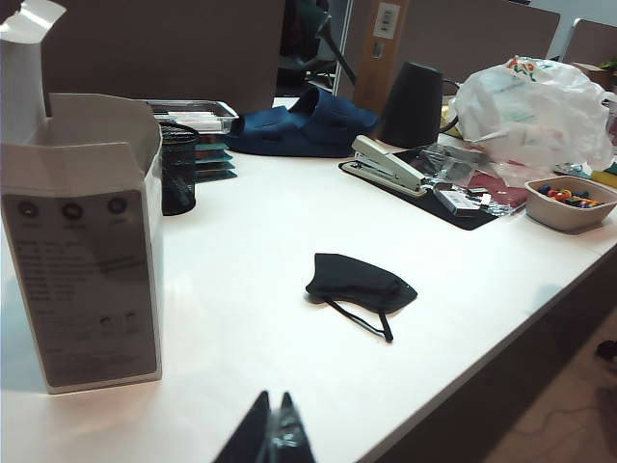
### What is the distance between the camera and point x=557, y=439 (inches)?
48.4 inches

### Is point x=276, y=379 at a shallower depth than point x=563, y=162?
yes

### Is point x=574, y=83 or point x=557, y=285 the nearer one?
point x=557, y=285

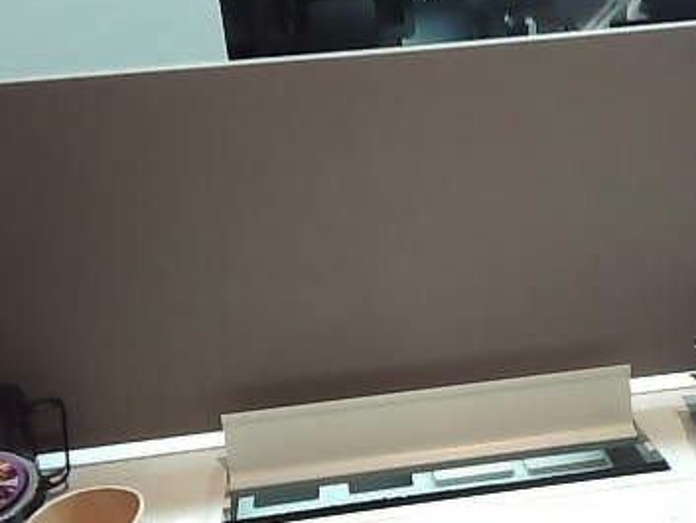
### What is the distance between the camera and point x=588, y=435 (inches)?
31.3 inches

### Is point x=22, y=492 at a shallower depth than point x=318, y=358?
yes

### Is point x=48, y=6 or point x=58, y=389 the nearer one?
point x=58, y=389

